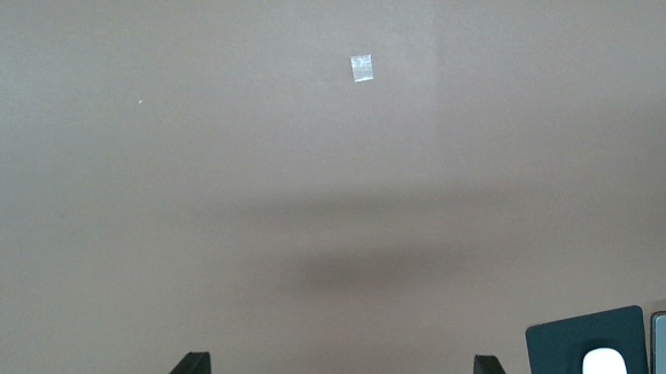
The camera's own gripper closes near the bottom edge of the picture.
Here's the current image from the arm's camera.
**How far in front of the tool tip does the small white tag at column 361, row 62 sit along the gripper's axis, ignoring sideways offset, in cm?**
around 39.5 cm

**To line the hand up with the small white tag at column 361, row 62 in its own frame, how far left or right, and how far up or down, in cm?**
0.2 cm left; 19.1 cm up

